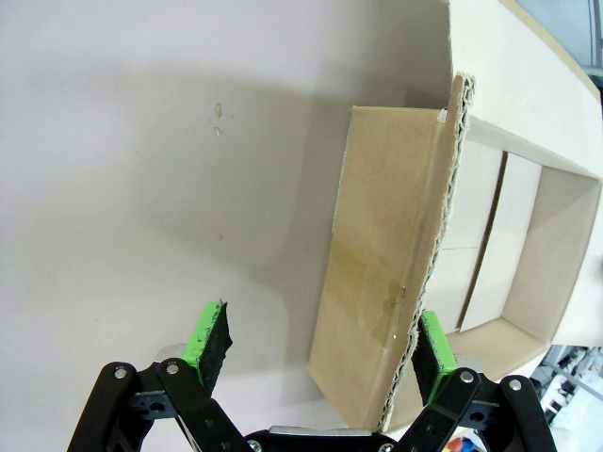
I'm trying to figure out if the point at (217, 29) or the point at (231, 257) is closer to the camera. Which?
the point at (217, 29)
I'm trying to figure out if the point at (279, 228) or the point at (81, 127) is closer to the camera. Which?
the point at (81, 127)
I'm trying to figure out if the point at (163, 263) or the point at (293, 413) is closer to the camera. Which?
the point at (163, 263)
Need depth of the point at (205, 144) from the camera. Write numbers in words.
twenty-three centimetres
